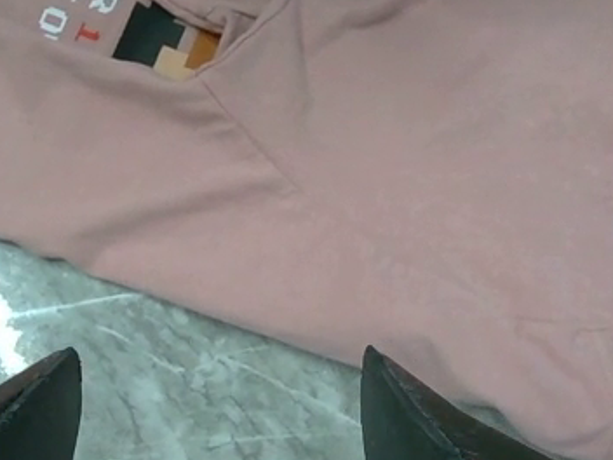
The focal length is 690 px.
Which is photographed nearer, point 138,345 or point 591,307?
point 138,345

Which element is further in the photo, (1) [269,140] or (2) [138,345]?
(1) [269,140]

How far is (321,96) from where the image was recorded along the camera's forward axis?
345mm

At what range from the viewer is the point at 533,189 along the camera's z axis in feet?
1.148

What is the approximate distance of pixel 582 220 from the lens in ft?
1.139

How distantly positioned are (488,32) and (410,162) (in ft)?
0.270

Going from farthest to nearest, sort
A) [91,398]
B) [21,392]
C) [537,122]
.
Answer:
1. [537,122]
2. [91,398]
3. [21,392]

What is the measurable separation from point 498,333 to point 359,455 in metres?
0.088

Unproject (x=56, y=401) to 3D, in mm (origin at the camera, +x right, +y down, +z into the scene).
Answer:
(-48, 33, 125)

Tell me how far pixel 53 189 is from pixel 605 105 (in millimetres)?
277

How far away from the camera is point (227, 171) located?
1.105 ft

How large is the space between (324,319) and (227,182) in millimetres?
82

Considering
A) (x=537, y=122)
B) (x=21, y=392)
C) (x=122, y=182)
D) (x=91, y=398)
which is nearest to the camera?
(x=21, y=392)

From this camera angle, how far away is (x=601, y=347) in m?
0.333

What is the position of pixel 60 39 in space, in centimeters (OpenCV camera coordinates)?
(-12.5, -9.7, 34.6)

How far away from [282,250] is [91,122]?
11.4 cm

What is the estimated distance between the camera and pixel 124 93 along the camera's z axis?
342 mm

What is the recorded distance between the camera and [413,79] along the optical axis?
356 millimetres

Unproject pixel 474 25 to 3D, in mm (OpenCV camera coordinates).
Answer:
(85, -104, 367)

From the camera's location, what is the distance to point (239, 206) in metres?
0.334

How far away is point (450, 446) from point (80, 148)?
0.928 ft

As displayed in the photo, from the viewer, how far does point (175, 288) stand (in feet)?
1.055
